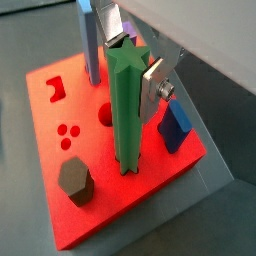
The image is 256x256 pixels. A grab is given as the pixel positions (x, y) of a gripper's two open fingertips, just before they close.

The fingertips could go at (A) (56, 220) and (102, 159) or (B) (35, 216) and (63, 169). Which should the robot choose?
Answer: A

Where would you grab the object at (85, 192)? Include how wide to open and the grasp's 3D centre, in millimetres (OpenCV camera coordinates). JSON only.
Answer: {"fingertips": [[59, 204], [96, 166]], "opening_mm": 53, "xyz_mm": [-57, 53, 191]}

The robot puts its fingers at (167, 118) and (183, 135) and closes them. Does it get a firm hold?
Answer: No

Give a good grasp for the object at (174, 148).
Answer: [[158, 100], [188, 164]]

